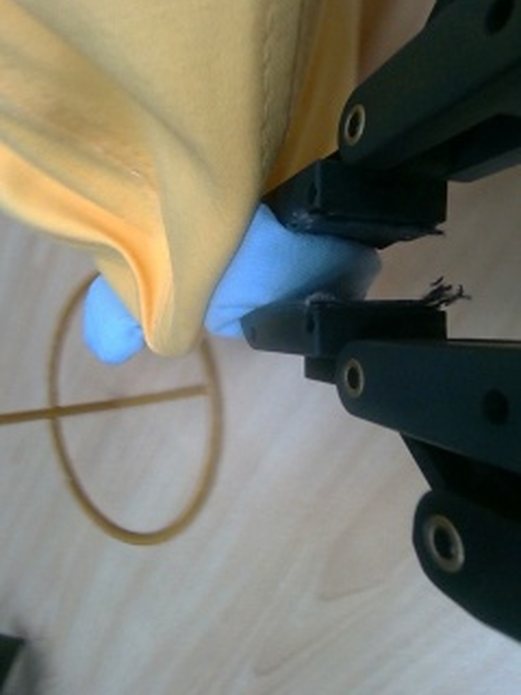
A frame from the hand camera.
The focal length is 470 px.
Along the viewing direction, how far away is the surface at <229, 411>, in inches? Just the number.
8.9

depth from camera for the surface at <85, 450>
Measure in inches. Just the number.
12.0

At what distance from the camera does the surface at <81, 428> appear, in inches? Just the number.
12.1

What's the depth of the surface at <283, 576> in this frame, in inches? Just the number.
8.3

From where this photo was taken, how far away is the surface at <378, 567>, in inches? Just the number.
7.2

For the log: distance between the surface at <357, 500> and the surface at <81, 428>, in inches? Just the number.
7.7

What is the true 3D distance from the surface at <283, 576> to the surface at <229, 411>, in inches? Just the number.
3.0

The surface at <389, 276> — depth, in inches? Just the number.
6.9

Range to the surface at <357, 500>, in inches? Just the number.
7.4

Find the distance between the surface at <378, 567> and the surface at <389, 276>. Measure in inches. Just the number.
4.3

